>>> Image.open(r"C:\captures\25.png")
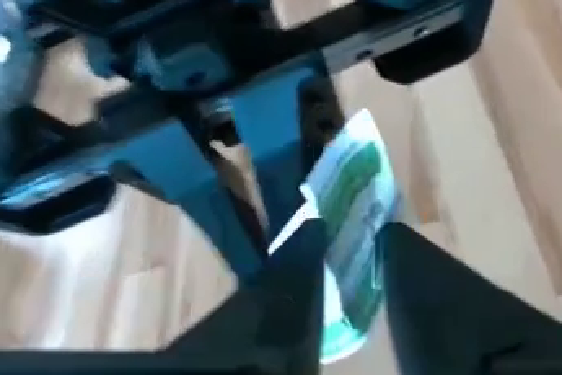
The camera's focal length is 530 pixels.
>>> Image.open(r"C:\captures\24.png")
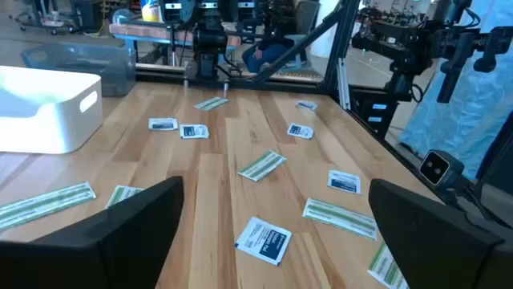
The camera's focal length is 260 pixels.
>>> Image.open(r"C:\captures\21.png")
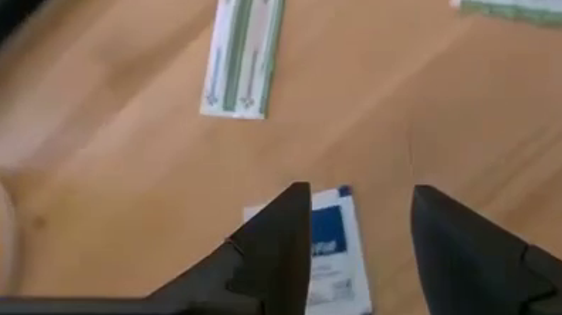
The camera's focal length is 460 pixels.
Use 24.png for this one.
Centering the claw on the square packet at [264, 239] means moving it 0.3 centimeters to the left and 13.7 centimeters down.
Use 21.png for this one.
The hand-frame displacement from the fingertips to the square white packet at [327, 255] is 1.0 centimeters to the left, 5.5 centimeters down and 5.8 centimeters forward.
